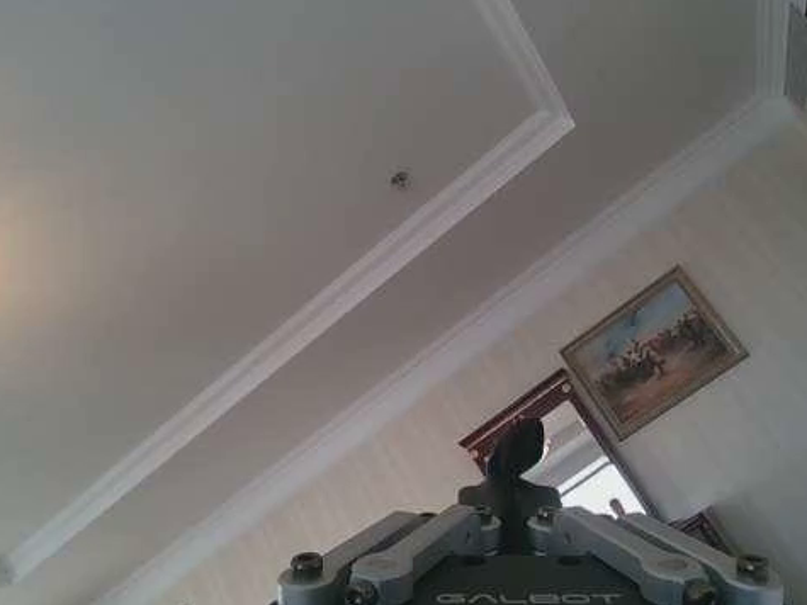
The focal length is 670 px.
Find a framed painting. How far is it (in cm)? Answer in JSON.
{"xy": [651, 349], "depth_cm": 348.0}
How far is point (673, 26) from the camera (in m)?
2.675
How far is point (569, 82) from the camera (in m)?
2.639
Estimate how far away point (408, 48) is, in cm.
223.1
